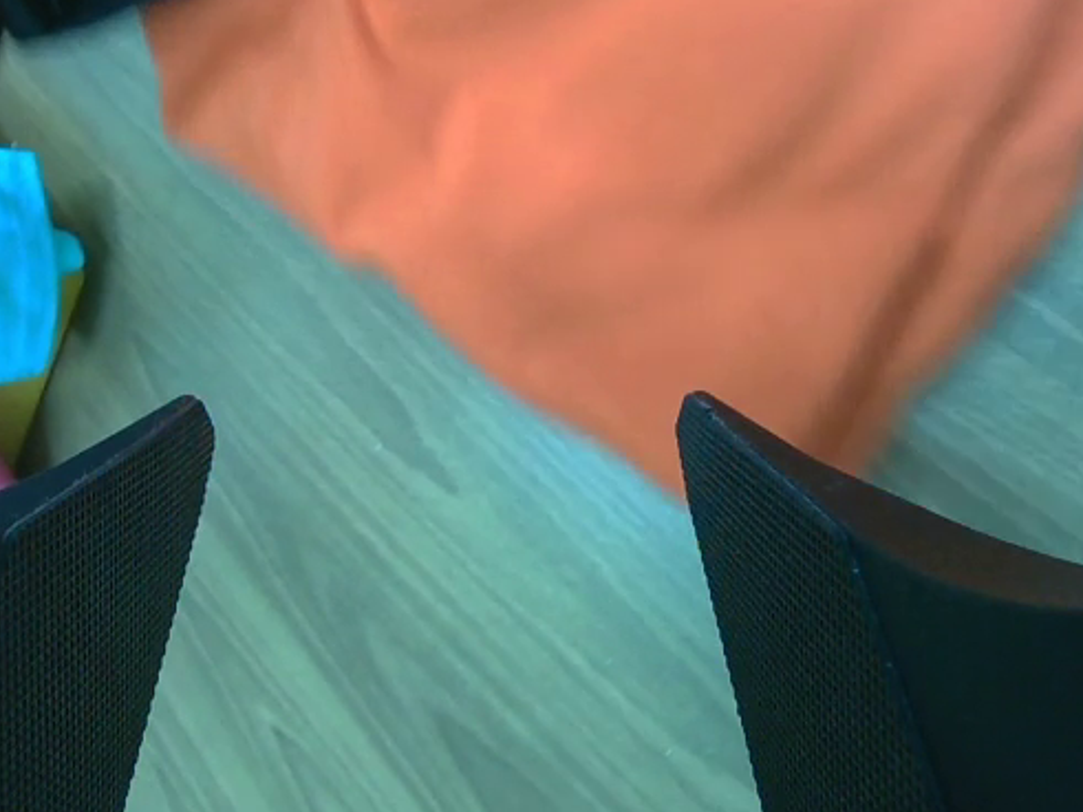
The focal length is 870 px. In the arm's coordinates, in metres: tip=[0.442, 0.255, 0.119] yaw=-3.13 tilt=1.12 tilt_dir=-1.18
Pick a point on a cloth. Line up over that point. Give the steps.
Cloth: pixel (700, 78)
Spot straight below the gripper: (637, 408)
Gap right in the picture ≈ 0.025 m
Gap up in the picture ≈ 0.073 m
Picture right, in the arm's axes = (cos(yaw), sin(yaw)) = (cos(-3.13), sin(-3.13)) = (-1.000, -0.012)
Picture up, in the arm's axes = (-sin(yaw), cos(yaw)) = (0.012, -1.000)
Move = gap right * picture right + gap up * picture up = 0.025 * (-1.000, -0.012) + 0.073 * (0.012, -1.000) = (-0.024, -0.073) m
Goal = tip + move = (0.442, 0.255) + (-0.024, -0.073) = (0.418, 0.182) m
Distance to move = sqrt((-0.024)^2 + (-0.073)^2) = 0.077 m
Lined up already (within 0.02 m)? 0.077 >= 0.02, so no
